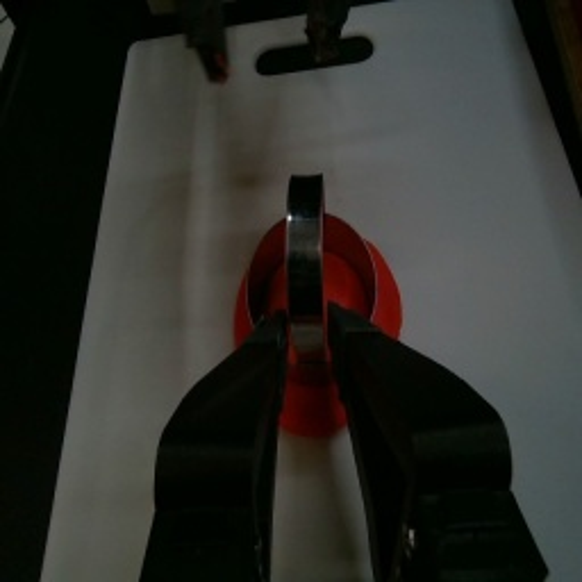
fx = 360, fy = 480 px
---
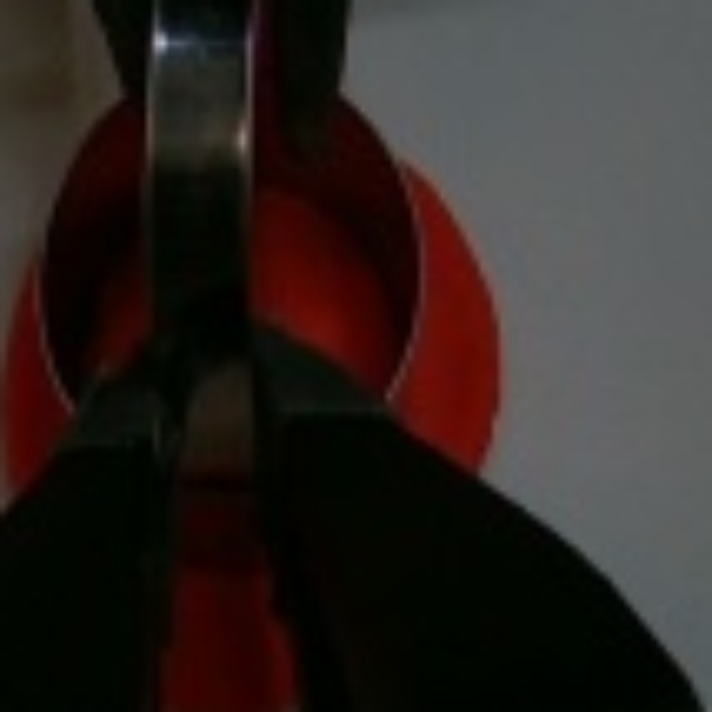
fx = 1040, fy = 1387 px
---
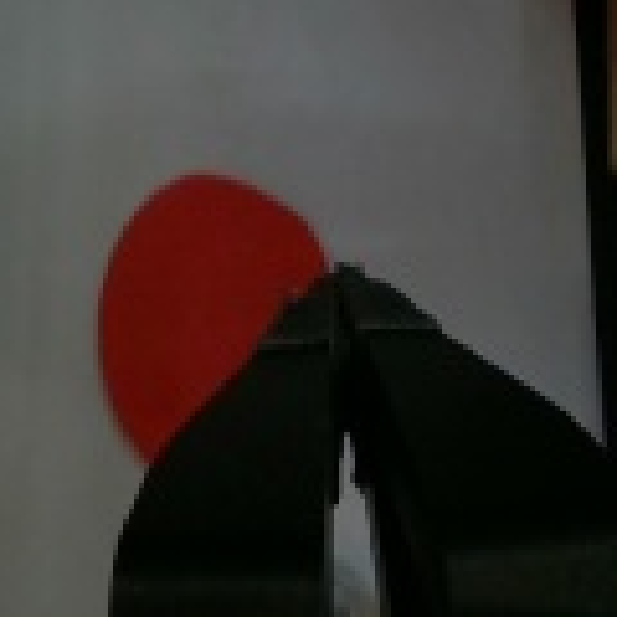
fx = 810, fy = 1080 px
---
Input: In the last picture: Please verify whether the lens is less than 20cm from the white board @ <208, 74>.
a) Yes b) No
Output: b
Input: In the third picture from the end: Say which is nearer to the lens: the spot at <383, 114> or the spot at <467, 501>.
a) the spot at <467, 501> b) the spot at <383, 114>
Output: a
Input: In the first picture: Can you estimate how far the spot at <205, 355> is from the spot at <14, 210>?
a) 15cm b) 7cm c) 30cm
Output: a
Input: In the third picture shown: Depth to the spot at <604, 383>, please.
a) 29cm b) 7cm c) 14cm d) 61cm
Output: a
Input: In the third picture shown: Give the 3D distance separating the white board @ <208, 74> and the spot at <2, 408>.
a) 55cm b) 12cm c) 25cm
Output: b
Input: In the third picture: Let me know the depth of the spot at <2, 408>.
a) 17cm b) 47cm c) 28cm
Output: c
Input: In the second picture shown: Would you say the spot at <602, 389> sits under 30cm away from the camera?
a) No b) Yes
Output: b
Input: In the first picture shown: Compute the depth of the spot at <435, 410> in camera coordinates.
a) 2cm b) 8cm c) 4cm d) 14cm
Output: b
